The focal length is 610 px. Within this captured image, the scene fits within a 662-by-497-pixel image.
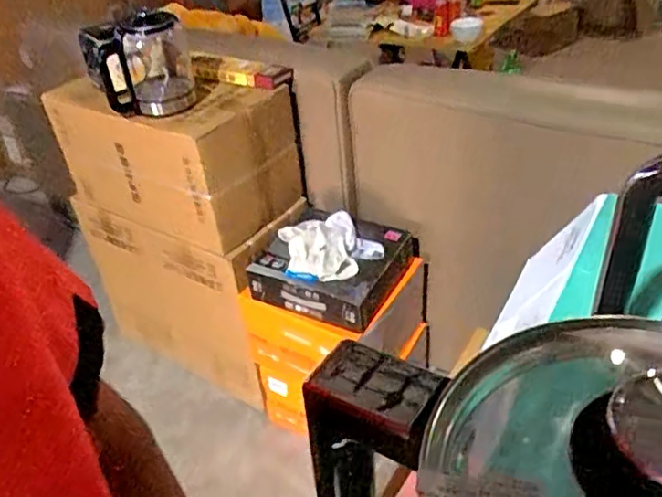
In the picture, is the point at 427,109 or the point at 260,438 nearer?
the point at 427,109

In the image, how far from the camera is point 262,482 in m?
1.505

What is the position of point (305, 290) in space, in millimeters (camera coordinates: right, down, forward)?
(-54, 90, 1289)

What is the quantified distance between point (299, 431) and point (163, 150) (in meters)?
0.790

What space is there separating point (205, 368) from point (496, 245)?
0.971m

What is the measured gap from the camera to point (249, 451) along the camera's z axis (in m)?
1.579

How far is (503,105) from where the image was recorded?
1.166 m

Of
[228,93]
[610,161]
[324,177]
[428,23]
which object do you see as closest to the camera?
[610,161]

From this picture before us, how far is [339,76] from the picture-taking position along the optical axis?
1.327 meters

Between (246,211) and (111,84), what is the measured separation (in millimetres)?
392

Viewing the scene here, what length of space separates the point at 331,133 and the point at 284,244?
0.293 metres

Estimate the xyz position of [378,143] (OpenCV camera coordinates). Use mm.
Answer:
(109, -239, 1389)

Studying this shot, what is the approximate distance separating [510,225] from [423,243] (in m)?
0.240

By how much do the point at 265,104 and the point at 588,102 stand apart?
670mm

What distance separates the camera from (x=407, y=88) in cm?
124.3

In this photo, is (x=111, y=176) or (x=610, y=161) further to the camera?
(x=111, y=176)

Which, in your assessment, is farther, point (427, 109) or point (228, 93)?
point (228, 93)

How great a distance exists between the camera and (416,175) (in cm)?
140.7

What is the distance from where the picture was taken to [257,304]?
4.582 feet

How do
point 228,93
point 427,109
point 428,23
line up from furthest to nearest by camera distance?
point 428,23, point 228,93, point 427,109

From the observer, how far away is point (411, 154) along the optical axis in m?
1.377

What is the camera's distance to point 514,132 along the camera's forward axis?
120.3 cm

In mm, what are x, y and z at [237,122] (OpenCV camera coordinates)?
(-210, -283, 1370)
